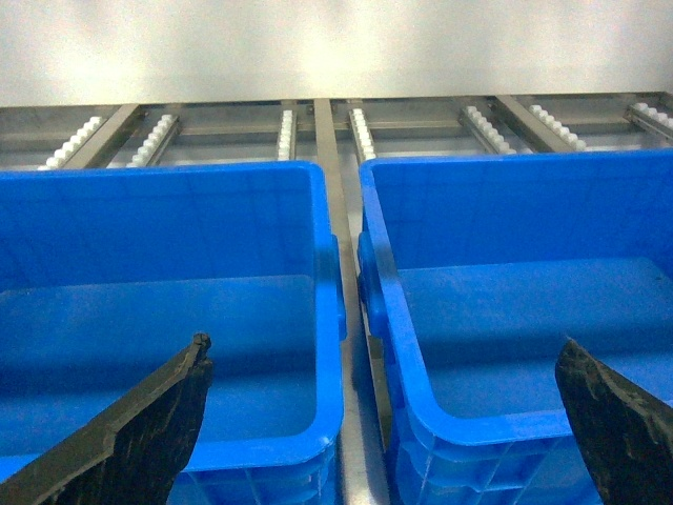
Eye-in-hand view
nearer to lens (the spot at [192, 356] / the spot at [314, 218]): The spot at [192, 356]
distance from the spot at [586, 388] to the spot at [86, 248]: 0.544 m
more distant: the spot at [86, 248] or the spot at [586, 388]: The spot at [86, 248]
depth reading for the spot at [331, 435]: 0.220 m
